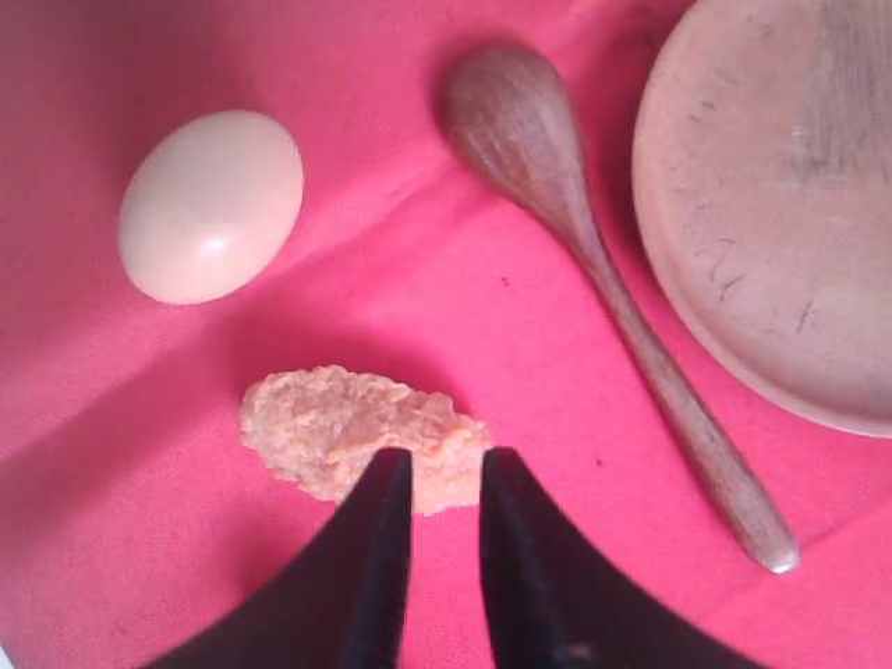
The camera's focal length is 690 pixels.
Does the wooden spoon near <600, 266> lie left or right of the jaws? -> Right.
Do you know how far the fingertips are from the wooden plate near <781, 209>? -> Approx. 14.6 cm.
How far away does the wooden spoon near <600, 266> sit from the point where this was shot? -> Approx. 20.6 cm.
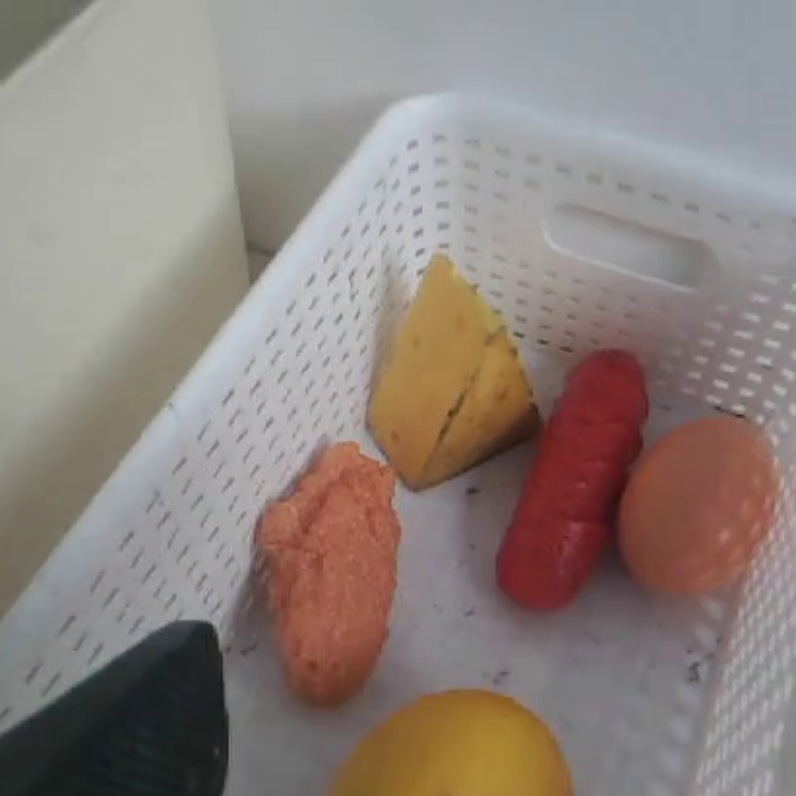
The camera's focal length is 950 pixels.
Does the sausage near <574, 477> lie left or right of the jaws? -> Right.
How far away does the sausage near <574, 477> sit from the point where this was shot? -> Approx. 26.8 cm.
